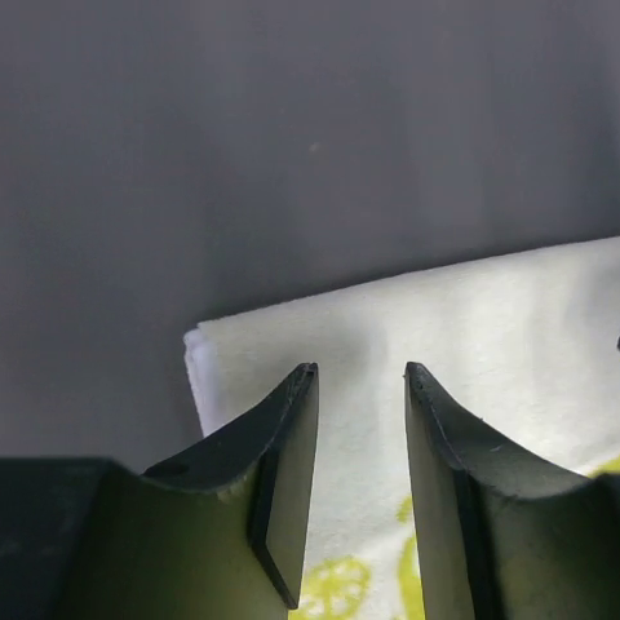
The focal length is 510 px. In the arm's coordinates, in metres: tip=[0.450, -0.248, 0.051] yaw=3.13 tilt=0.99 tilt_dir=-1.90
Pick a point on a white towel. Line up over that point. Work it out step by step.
White towel: pixel (518, 330)
Where the gripper would land: (334, 371)
Gap right in the image ≈ 0.081 m
Gap up in the image ≈ 0.013 m
Image right, in the arm's axes = (cos(yaw), sin(yaw)) = (cos(3.13), sin(3.13)) = (-1.000, 0.012)
Image up, in the arm's axes = (-sin(yaw), cos(yaw)) = (-0.012, -1.000)
Move = gap right * image right + gap up * image up = 0.081 * (-1.000, 0.012) + 0.013 * (-0.012, -1.000) = (-0.081, -0.012) m
Goal = tip + move = (0.450, -0.248) + (-0.081, -0.012) = (0.369, -0.260) m
Distance to move = sqrt((-0.081)^2 + (-0.012)^2) = 0.082 m
Already lined up (within 0.02 m)? 0.082 >= 0.02, so no
